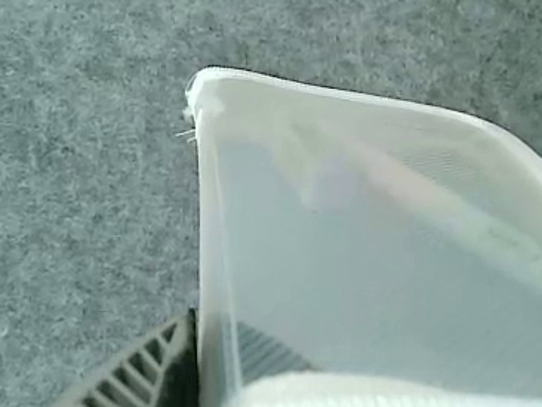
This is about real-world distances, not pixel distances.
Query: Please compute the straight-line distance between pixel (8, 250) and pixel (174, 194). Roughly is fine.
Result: About 68 mm apart.
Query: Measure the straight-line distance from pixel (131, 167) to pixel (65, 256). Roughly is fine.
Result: My estimate is 44 mm.
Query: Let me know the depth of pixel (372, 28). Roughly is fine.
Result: Depth: 283 mm.
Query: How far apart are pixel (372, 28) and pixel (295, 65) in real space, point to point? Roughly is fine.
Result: Straight line: 36 mm.
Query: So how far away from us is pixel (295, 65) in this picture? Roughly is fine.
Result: It's 278 mm away.
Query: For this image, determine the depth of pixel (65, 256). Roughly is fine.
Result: 264 mm or so.
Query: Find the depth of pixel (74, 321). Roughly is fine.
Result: It's about 262 mm away.
